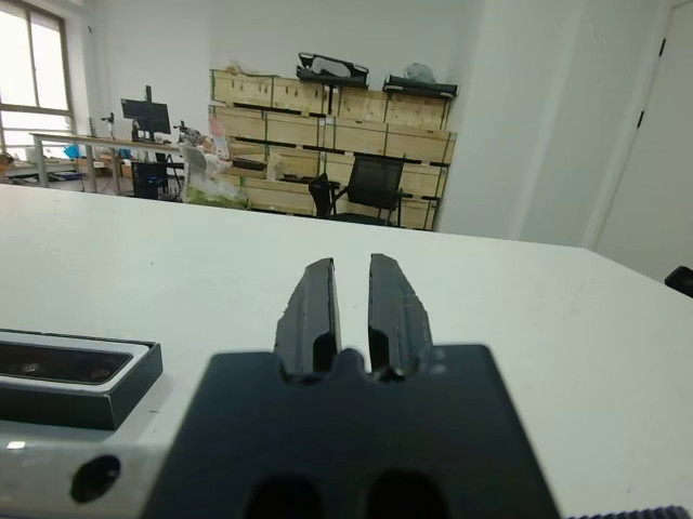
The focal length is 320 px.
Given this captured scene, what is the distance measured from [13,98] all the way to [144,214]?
15.495 ft

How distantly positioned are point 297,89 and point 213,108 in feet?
2.476

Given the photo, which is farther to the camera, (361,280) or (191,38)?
(191,38)

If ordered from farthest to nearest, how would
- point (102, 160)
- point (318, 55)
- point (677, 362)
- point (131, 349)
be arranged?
point (102, 160), point (318, 55), point (677, 362), point (131, 349)

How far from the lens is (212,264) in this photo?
0.376 m

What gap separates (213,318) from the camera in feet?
0.869

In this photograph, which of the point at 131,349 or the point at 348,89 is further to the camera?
the point at 348,89

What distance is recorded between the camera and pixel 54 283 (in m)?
0.289

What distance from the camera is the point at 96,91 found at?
335.6 centimetres

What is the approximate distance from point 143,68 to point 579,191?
13.616ft

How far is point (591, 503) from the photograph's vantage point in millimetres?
149

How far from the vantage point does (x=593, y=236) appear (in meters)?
2.348

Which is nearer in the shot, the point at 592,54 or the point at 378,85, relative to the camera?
the point at 592,54

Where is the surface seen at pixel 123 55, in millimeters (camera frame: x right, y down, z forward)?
(-2383, -2265, 3199)

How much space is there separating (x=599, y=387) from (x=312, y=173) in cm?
274.9

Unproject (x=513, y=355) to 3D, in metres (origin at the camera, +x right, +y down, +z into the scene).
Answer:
(0.130, 0.065, 0.268)

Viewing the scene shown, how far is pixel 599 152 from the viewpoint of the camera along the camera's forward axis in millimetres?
2175

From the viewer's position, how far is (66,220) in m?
0.479

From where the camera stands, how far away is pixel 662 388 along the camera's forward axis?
24.7 cm

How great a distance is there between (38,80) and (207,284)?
5.245 metres

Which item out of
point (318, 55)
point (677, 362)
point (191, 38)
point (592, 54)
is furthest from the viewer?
point (191, 38)

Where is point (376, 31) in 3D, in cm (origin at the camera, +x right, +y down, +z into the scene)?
(14.9, -199.7, 259.5)

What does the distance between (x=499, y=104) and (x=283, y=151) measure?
1.705 metres
